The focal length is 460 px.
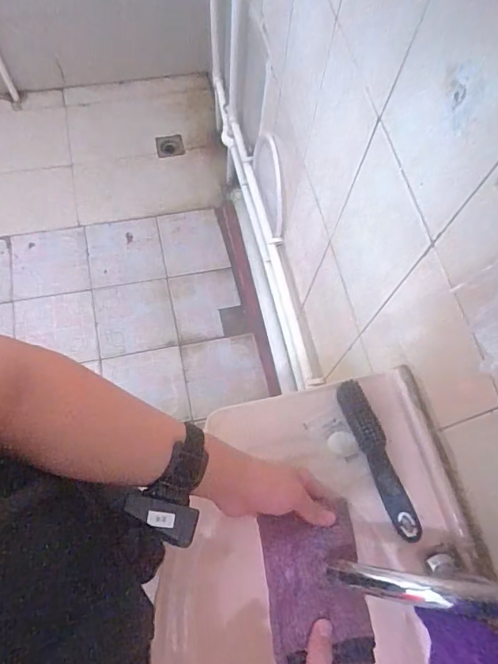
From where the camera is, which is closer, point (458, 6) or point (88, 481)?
point (88, 481)

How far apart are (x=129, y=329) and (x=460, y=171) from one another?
1.10 m

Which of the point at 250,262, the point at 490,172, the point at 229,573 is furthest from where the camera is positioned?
the point at 250,262

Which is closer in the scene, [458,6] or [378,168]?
[458,6]

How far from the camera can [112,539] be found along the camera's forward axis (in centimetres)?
39.0

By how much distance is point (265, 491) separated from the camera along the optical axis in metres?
0.46

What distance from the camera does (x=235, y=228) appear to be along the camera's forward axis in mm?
1505

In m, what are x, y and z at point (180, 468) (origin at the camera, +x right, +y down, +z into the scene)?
(-0.063, 0.126, 0.419)

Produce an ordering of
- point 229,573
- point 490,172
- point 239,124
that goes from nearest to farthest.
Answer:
point 490,172 < point 229,573 < point 239,124

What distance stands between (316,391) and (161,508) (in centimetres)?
31.2

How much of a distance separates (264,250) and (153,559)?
0.97 metres

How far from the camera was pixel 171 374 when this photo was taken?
1.37 m

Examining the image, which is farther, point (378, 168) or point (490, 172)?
point (378, 168)

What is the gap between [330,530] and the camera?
0.48 m

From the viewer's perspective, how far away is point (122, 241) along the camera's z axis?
145.5 centimetres

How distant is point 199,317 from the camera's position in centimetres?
142.4

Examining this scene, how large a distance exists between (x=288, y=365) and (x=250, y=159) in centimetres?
58.0

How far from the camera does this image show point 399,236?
0.63 metres

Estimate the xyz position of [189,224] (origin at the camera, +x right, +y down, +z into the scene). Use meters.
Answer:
(-0.197, -0.351, 1.499)

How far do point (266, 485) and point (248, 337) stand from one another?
957mm

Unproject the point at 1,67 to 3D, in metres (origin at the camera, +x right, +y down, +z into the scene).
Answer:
(-0.784, -0.835, 1.433)

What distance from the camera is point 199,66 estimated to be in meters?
1.60

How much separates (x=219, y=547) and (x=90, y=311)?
956mm
